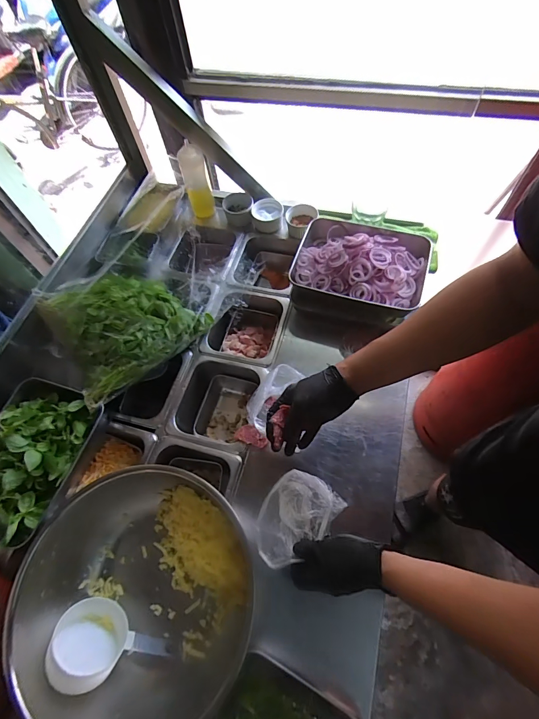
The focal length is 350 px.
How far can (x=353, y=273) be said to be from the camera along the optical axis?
64.8cm

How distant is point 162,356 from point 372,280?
41.5 cm

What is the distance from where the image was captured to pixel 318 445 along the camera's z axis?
61.5cm

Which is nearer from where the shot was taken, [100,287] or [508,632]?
[508,632]

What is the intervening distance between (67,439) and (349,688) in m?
0.58

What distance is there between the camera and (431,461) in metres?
1.36

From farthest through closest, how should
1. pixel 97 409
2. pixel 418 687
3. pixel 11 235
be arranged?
pixel 11 235, pixel 418 687, pixel 97 409

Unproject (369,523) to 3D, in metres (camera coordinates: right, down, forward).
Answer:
(0.157, 0.257, 0.549)

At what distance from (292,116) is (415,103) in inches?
29.67

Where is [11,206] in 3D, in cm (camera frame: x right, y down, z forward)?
(-100.9, -59.8, 136.2)

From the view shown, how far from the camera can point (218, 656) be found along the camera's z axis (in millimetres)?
472

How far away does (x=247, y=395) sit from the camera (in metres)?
0.77

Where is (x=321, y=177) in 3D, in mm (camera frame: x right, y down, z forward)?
(251, -879, 1682)

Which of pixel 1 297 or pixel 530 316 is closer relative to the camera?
pixel 530 316

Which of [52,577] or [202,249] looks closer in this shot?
[52,577]

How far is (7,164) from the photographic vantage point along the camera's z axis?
1.38 metres

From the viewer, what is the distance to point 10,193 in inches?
55.31

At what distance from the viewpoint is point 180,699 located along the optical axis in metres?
0.44

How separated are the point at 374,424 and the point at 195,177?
68.9 cm

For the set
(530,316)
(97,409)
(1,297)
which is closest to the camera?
(530,316)

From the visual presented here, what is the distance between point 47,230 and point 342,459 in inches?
68.25

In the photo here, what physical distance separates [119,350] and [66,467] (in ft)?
0.71

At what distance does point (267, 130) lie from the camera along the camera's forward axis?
1352mm
